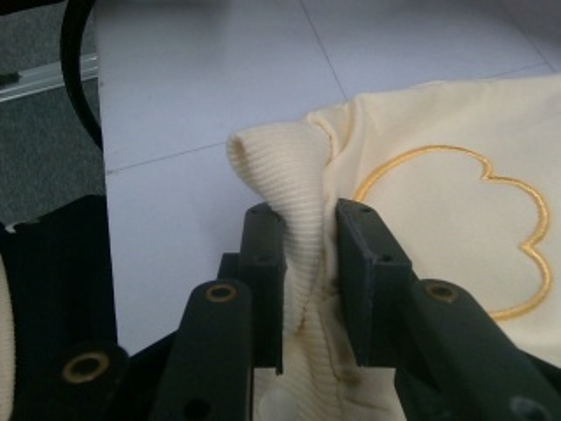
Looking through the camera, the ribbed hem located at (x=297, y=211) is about 9.6 centimetres away.
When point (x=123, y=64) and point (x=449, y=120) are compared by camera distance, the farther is point (x=123, y=64).
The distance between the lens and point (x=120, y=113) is 17.1 centimetres.
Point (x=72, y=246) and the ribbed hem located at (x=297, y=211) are 20.0 centimetres apart.
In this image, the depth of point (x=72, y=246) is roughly 24.1 centimetres.
